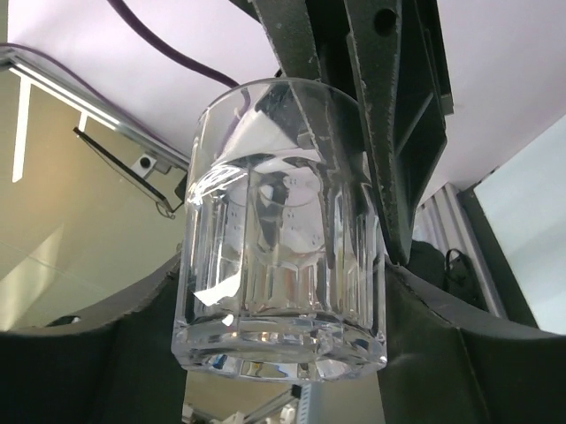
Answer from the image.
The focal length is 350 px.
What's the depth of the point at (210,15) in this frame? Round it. 60 cm.
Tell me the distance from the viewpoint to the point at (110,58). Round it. 69 cm.
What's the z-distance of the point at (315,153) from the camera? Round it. 11 cm.
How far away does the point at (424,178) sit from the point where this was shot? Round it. 14 cm.
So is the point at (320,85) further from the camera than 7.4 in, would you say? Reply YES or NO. NO.
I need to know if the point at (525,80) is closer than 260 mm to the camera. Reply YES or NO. NO.
